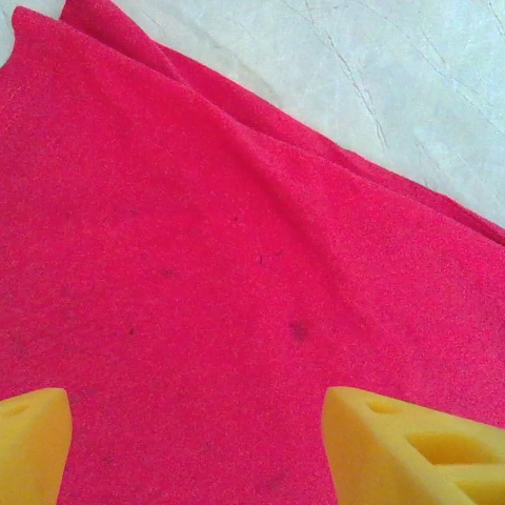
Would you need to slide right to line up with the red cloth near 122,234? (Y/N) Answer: N
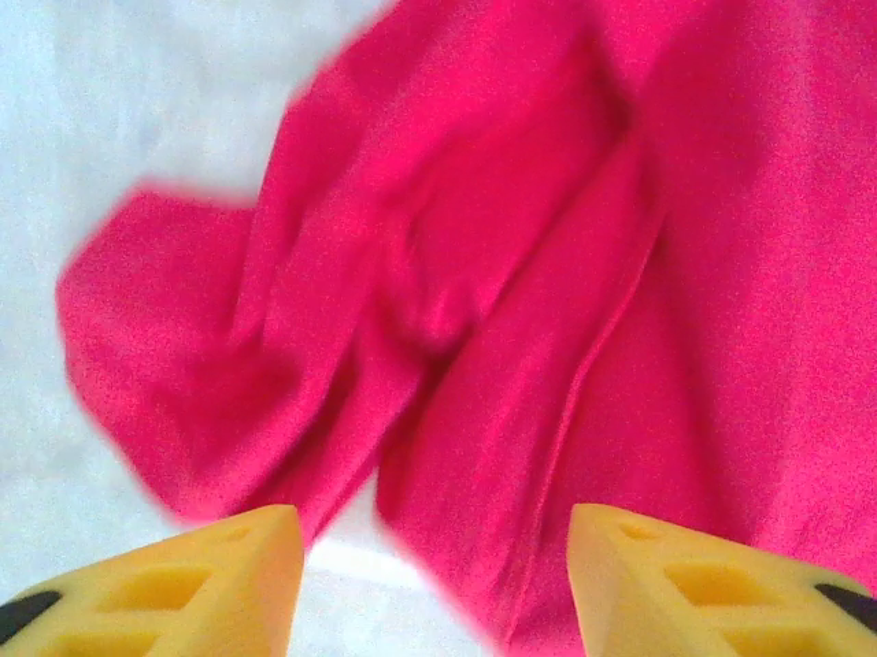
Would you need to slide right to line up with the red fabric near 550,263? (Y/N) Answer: Y
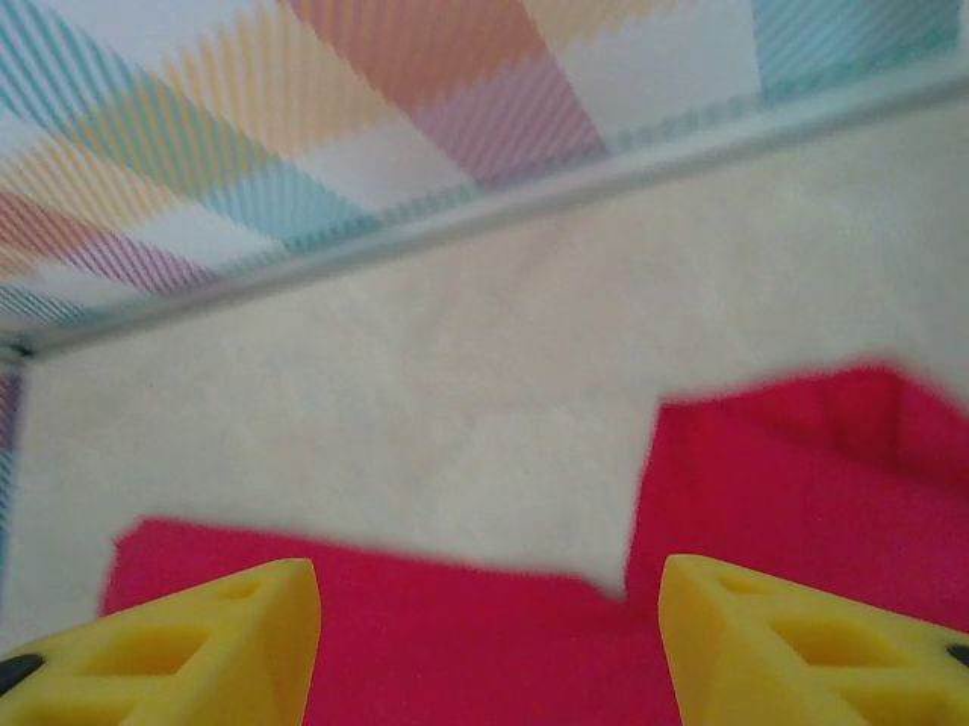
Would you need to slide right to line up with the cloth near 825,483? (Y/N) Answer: Y
